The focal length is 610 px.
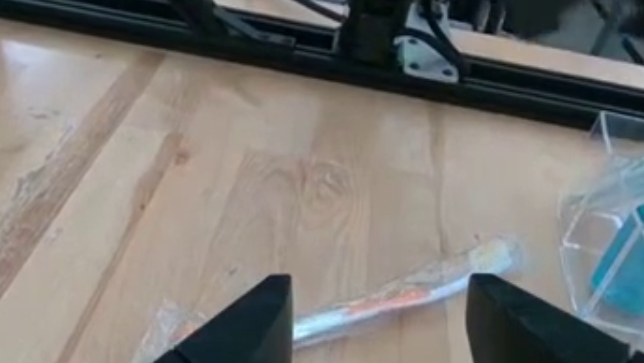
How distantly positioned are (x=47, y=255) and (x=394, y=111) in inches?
11.83

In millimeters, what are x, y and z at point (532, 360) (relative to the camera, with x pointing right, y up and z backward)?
(28, -24, -79)

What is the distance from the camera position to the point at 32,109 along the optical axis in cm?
43.5

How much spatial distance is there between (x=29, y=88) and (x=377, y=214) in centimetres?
27.8

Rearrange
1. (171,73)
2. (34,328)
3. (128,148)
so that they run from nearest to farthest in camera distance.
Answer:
(34,328)
(128,148)
(171,73)

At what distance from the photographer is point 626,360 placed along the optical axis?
0.236 feet

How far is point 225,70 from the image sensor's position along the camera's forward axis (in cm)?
52.8

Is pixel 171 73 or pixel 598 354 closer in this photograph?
pixel 598 354

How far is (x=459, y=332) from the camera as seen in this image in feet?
1.101

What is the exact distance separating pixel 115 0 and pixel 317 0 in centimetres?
20.7

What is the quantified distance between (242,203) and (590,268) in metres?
0.230

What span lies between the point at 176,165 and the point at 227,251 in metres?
0.088

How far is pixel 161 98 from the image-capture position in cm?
47.5

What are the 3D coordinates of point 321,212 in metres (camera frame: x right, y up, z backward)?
(-0.001, -0.020, -0.399)

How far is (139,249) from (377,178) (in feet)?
0.577

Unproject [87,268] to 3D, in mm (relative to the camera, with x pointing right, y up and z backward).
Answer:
(-128, -48, -328)

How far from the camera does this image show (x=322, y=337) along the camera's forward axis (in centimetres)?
31.6

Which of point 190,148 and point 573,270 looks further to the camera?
point 190,148

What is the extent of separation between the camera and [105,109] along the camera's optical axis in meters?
0.451

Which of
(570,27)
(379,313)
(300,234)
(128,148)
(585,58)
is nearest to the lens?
(570,27)

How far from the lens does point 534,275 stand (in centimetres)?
38.2

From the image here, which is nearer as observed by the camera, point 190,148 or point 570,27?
point 570,27

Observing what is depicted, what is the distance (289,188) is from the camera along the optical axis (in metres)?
0.413
